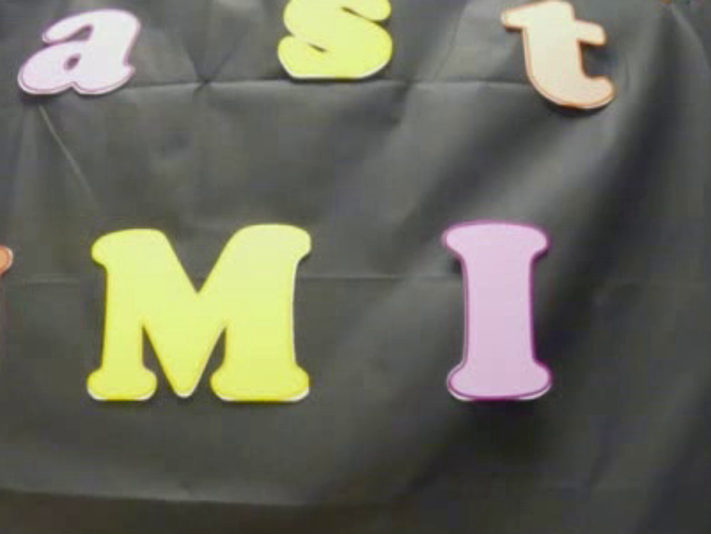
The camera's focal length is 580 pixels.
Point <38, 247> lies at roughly 85.0 centimetres from the camera.
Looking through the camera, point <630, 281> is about 87.5 centimetres away.
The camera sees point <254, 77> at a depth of 93.6 centimetres.
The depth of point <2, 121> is 88.9 centimetres.
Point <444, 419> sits 82.9 centimetres from the camera.
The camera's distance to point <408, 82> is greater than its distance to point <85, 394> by 12.8 centimetres.
